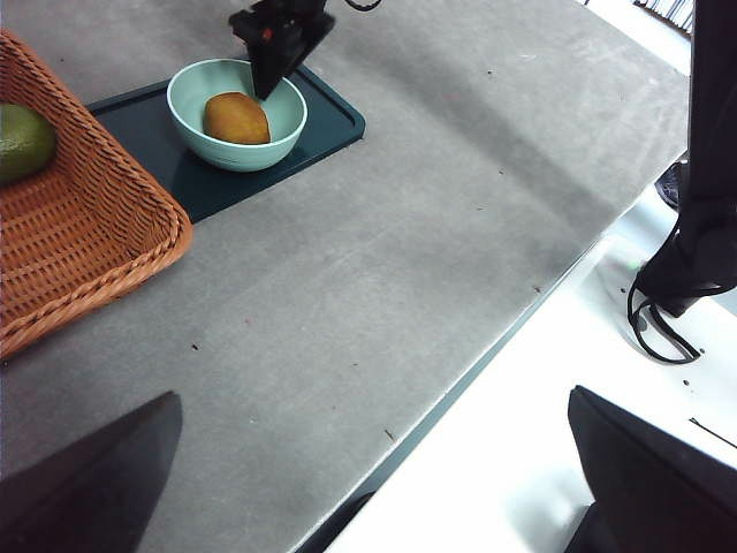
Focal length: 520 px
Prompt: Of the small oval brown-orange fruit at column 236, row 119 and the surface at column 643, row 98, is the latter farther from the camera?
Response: yep

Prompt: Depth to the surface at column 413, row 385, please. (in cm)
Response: approx. 41.8 cm

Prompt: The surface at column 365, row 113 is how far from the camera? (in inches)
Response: approx. 23.7 in

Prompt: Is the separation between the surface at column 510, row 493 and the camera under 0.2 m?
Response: nope

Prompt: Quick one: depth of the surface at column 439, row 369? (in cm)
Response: approx. 43.3 cm

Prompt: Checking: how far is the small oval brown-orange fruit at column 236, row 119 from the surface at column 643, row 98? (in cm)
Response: approx. 63.5 cm

